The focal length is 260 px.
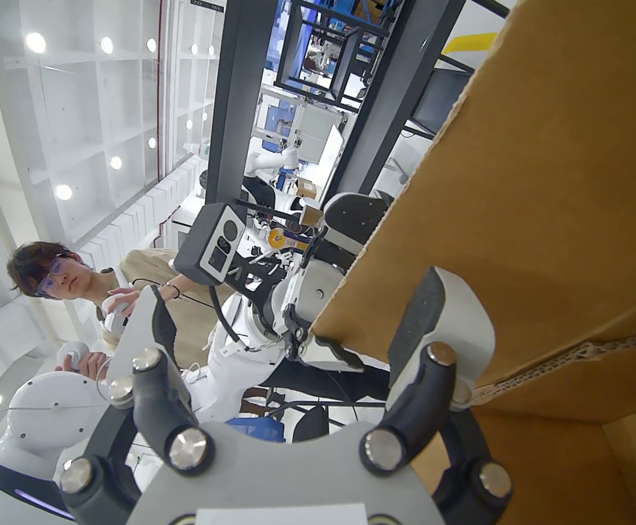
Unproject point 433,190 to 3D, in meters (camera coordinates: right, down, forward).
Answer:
(0.038, -0.023, 0.087)

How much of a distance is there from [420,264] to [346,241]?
0.110 m

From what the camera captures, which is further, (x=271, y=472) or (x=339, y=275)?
(x=339, y=275)

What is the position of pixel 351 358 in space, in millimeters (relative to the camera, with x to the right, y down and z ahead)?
(20, 57, 159)

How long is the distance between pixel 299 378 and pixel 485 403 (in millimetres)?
721

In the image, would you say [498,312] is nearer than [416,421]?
No

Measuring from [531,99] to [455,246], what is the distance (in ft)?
0.167

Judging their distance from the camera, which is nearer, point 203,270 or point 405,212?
point 405,212

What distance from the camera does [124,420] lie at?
0.230 ft

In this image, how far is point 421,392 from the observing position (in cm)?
7.0

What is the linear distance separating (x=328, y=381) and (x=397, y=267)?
32.40 inches

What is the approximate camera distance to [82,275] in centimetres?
79.5

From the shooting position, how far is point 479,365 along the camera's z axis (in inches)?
3.13

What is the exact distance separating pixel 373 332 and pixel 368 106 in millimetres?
686

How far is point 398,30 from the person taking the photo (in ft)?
1.857

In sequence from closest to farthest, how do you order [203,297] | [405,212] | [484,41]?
[405,212]
[203,297]
[484,41]

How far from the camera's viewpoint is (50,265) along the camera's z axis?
729mm

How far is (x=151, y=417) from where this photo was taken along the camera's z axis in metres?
0.063

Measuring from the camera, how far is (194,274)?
0.199 m

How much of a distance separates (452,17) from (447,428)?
551 mm

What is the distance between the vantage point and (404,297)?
12.7 centimetres

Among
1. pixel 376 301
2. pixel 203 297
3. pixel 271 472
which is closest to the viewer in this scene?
pixel 271 472

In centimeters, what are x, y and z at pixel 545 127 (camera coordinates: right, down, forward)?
(6.1, -3.6, 6.8)
